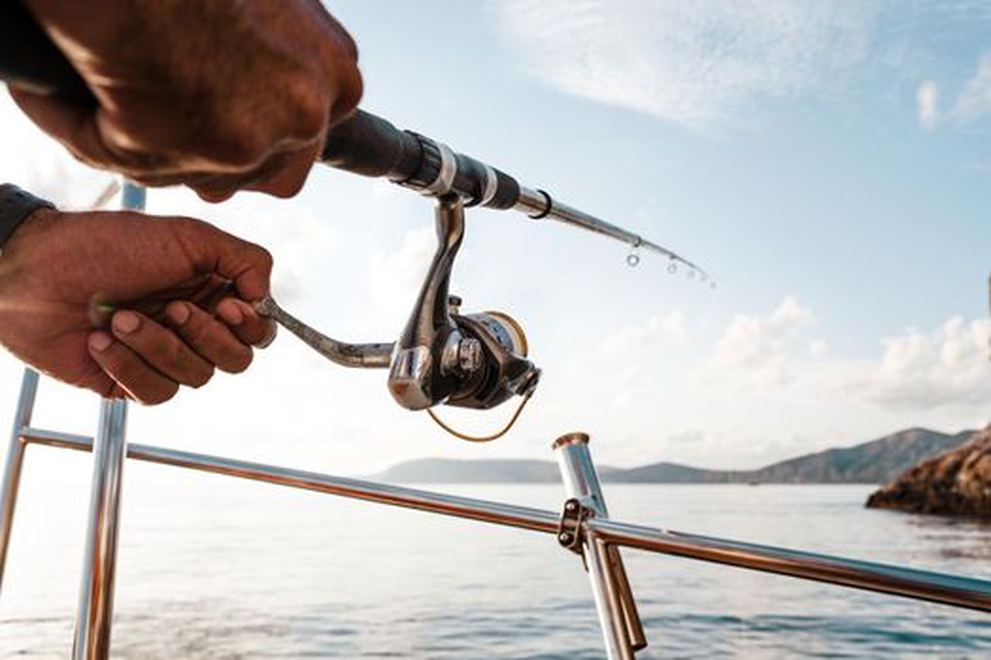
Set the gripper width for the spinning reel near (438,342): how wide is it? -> 114 mm
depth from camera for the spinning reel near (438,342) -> 687 mm or so.
